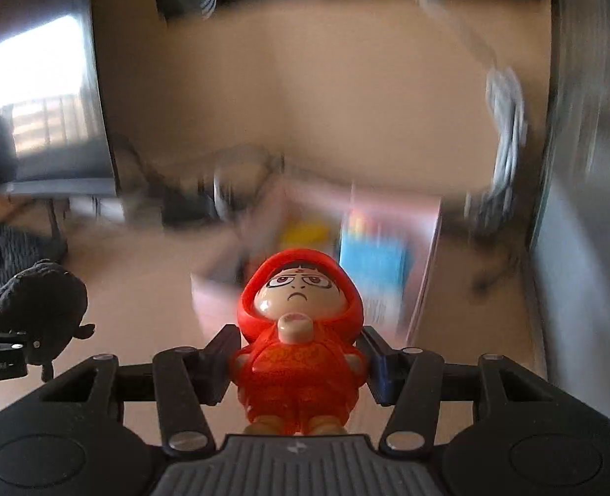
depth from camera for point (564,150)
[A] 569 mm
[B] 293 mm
B
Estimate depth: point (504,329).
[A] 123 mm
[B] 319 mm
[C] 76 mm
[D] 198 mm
B
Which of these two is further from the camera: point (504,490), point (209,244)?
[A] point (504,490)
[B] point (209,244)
B
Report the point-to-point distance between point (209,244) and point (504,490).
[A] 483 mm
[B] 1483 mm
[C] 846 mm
A
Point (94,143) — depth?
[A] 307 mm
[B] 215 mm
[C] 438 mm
C
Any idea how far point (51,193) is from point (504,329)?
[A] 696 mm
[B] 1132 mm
A
